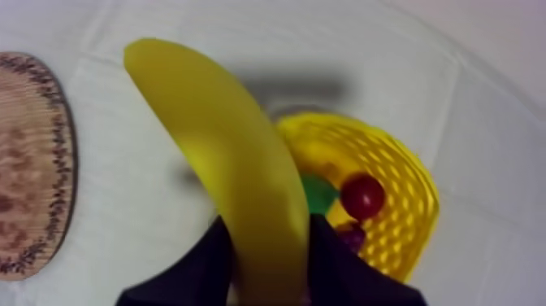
Q: Would the small red fruit seen at column 362, row 192 make it through a 19 millimetres-wide passage?
Options: Yes | No
A: No
Q: Work out how far the small red fruit seen at column 362, row 192 is from the yellow basket seen at column 340, row 148.
Options: 50 millimetres | 28 millimetres
A: 50 millimetres
Q: Report the depth value at the yellow basket.
Options: 519 millimetres | 315 millimetres
A: 315 millimetres
